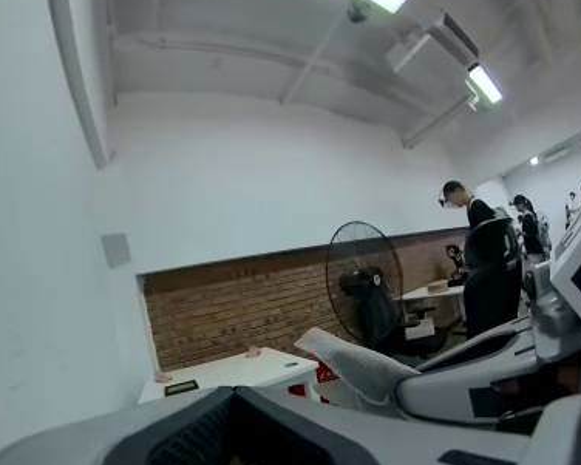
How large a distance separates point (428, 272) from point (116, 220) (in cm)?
354.0

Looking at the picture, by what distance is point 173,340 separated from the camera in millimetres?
1328

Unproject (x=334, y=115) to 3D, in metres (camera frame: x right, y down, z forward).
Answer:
(0.599, -1.507, 3.001)

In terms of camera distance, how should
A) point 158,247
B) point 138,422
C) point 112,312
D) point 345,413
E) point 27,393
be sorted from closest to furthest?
point 138,422 → point 345,413 → point 27,393 → point 112,312 → point 158,247

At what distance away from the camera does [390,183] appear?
10.025ft

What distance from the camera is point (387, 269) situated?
5.045 ft

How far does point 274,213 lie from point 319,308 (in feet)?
2.948

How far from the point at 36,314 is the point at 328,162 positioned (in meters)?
2.594

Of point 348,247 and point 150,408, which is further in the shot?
point 348,247

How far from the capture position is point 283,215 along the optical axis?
1.978m

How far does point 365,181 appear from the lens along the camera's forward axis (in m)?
2.769

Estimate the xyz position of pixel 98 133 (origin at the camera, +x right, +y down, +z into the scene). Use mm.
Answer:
(-1009, -602, 992)

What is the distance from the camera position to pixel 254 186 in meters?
1.931

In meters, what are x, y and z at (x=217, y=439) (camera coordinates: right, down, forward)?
(-0.025, 0.082, 0.067)

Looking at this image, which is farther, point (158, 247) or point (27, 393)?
point (158, 247)

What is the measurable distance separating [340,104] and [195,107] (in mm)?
1826

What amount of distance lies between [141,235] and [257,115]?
1.672 metres

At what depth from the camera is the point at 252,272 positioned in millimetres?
1811

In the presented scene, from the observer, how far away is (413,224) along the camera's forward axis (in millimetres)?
3025

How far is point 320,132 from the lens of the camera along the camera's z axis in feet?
8.838

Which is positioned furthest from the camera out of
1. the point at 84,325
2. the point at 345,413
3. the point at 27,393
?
the point at 84,325

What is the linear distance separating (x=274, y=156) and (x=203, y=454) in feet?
7.413

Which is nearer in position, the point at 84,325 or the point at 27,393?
the point at 27,393
